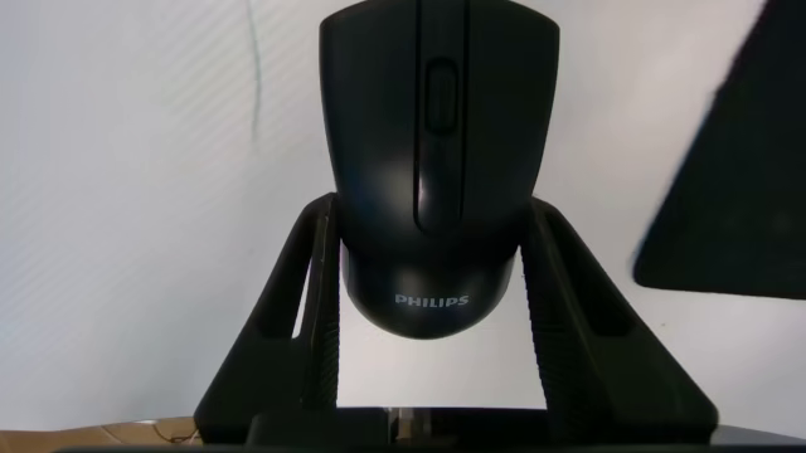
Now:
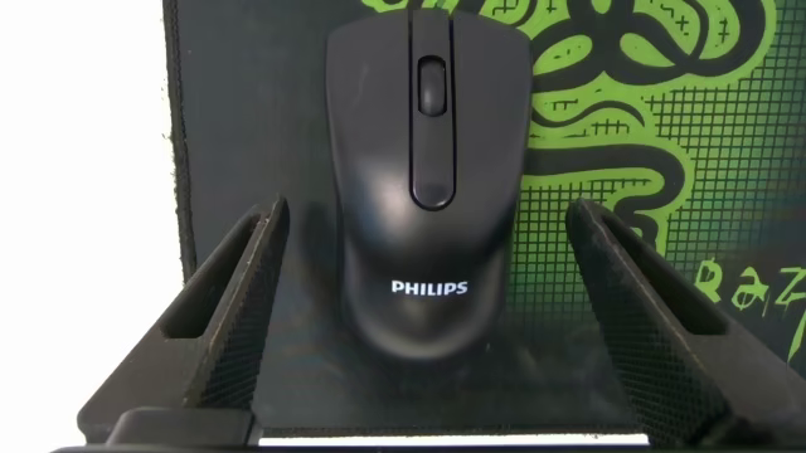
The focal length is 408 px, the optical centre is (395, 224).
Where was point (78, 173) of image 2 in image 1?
[637, 111]
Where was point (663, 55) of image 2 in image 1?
out of view
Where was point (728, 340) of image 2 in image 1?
on the gripper
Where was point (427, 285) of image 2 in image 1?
moved
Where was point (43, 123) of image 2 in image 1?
[632, 72]
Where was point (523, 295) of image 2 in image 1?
out of view
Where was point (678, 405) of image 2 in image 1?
on the gripper
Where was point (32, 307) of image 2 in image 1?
[560, 198]
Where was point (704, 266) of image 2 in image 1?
out of view
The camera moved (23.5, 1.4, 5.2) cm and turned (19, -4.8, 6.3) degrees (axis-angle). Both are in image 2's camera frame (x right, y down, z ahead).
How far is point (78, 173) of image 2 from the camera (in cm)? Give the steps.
In image 1: (637, 111)
Lens distortion: small
Corrected for the turn = (637, 111) rotated by (-19, 4.8, -6.3) degrees = (666, 219)
Shift in x = 666 - 78 = 588 px
Pixels from centre = 666 - 395 = 271 px
Depth = (focal length * move right - pixels from centre * move ahead) / shift = (408 * 23.5 - 271 * 5.2) / 588 = (9588 - 1409.2) / 588 = 8178.8 / 588 = 13.9 cm
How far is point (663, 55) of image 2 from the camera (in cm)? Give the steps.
In image 1: out of view, so can't triangulate
Depth by eye ≈ 13.2 cm
